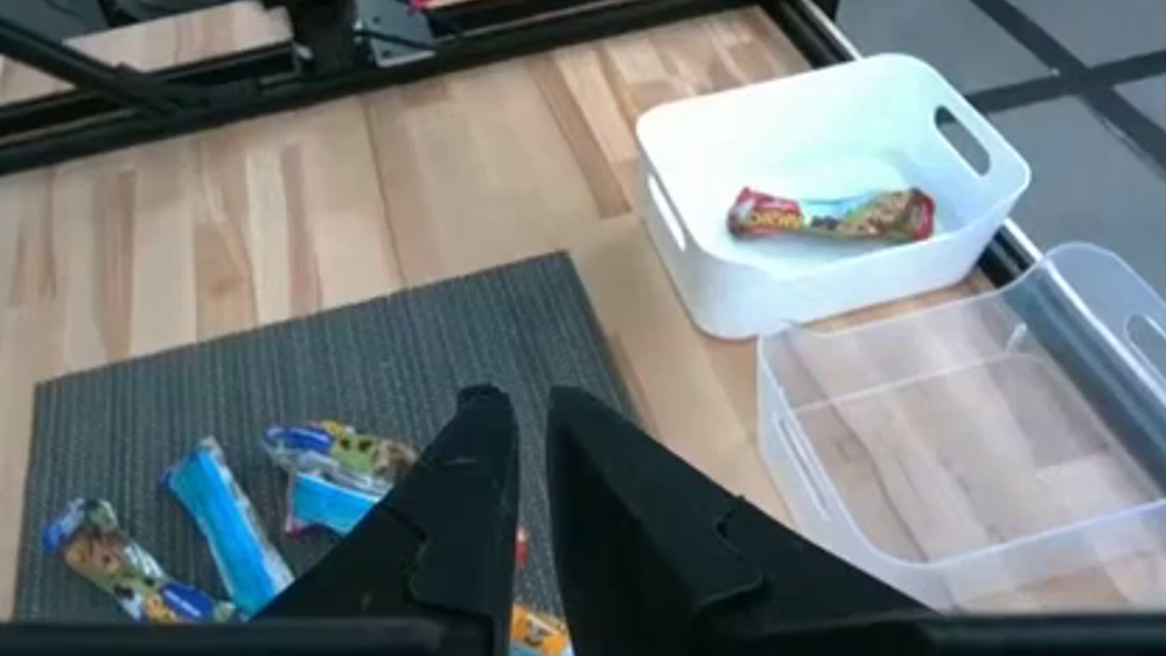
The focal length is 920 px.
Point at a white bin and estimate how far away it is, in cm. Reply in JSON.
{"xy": [831, 133], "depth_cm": 60.2}
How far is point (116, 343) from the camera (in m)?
0.603
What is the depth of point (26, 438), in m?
0.558
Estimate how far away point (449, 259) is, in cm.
61.9
